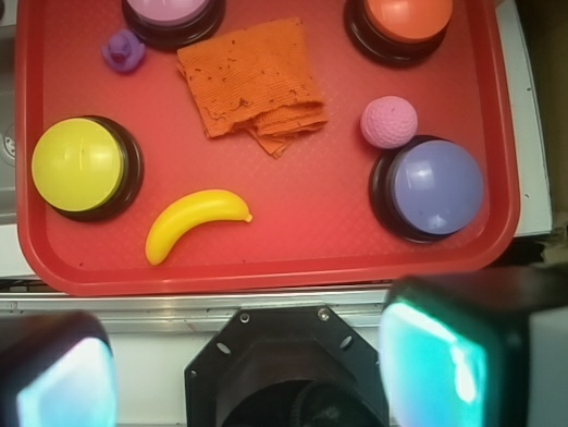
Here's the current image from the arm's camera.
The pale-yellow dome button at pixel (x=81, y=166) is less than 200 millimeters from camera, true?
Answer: No
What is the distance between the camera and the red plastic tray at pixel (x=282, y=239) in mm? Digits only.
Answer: 301
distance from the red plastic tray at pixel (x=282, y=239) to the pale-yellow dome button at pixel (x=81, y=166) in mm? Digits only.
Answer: 166
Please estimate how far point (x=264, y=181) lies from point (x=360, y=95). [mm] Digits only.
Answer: 112
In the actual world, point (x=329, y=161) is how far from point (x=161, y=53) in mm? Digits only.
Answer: 171
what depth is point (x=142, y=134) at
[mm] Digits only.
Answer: 291
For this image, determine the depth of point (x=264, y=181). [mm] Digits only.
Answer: 301
